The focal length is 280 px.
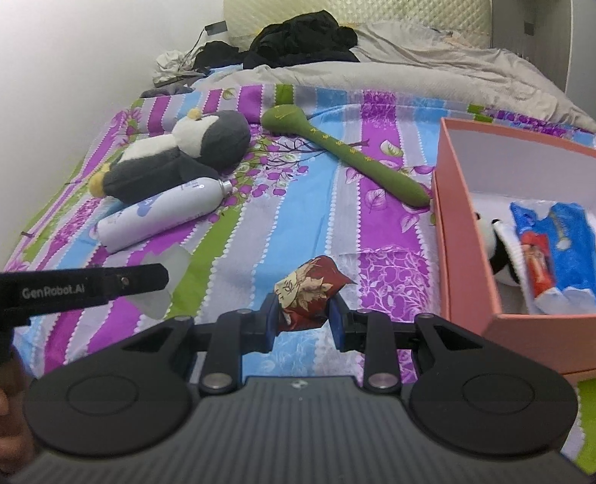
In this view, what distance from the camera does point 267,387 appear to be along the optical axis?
5.6cm

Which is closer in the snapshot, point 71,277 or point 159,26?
point 71,277

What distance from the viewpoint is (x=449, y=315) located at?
8.47 inches

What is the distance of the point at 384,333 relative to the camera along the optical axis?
0.08 metres

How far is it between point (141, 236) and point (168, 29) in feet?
6.43

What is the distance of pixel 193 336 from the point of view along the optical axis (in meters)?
0.09

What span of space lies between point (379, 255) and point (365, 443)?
0.27 metres

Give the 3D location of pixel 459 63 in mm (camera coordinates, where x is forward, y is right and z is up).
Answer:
(686, 536, 588)

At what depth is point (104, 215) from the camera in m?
0.47

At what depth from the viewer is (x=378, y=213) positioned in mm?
379

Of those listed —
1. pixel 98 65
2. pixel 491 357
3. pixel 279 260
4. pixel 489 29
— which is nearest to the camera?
pixel 491 357

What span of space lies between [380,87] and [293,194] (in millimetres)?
376

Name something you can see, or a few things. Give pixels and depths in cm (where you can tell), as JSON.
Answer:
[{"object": "pink open box", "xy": [464, 240], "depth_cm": 19.7}, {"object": "blue packet", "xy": [563, 240]}, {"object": "red-brown leaf-print pouch", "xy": [307, 291], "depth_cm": 13.8}, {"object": "panda toy", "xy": [491, 244], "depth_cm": 24.5}]

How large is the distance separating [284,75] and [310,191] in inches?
16.60

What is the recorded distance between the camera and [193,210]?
0.41 m

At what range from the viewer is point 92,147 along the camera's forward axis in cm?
73.0

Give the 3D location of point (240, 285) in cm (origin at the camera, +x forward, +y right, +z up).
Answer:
(31.2, -6.5, -4.8)

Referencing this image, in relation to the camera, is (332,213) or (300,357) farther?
(332,213)
